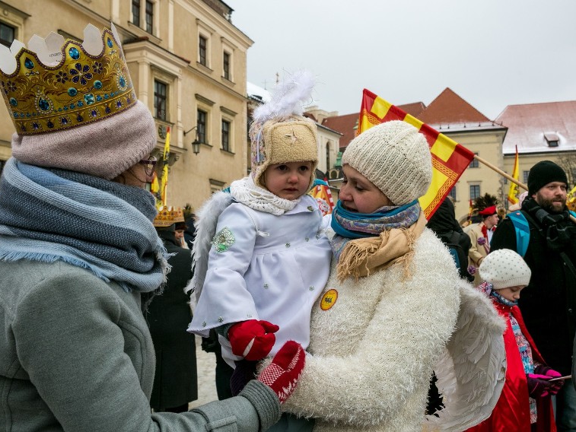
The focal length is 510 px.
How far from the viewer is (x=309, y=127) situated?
238 cm

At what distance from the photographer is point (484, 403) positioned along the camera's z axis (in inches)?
85.3

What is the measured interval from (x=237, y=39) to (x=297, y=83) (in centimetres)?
2668

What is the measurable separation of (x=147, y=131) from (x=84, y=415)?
0.82 meters

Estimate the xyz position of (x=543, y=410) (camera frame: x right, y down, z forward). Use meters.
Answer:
(1.76, 1.33, 3.45)

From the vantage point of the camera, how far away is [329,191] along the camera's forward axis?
8275 millimetres

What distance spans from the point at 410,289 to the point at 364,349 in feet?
0.88

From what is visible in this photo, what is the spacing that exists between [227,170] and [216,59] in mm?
5673

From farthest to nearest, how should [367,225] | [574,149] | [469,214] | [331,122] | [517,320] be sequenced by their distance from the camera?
[331,122] → [574,149] → [469,214] → [517,320] → [367,225]

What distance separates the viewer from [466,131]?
4668cm

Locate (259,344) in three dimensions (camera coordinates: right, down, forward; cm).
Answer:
(-10, 43, 168)

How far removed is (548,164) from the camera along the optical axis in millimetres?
4310

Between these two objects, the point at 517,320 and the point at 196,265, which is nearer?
the point at 196,265

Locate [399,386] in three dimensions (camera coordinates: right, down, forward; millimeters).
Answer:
(369, 567, 1674)

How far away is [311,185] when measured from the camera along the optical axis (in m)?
2.48

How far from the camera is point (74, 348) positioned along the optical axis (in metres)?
1.15

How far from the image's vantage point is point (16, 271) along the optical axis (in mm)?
1238

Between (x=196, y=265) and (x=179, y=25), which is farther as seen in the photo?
(x=179, y=25)

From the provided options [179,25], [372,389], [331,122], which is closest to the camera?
[372,389]

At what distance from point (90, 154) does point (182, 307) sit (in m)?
3.61

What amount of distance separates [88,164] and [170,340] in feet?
11.8

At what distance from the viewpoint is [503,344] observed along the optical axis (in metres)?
2.13

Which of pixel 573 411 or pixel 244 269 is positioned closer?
pixel 244 269
